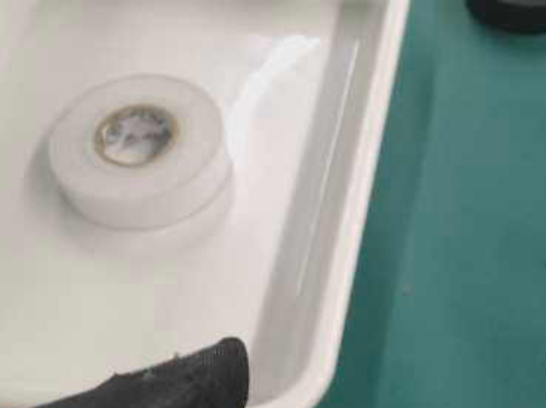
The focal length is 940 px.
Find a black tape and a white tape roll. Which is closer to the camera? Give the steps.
Black tape: at (518, 5), depth: about 46.6 cm
White tape roll: at (139, 160), depth: about 41.2 cm
Comparison: 41.2 < 46.6
Answer: white tape roll
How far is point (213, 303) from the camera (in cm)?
39.2
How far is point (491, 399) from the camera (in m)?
0.37
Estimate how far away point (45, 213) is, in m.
0.42
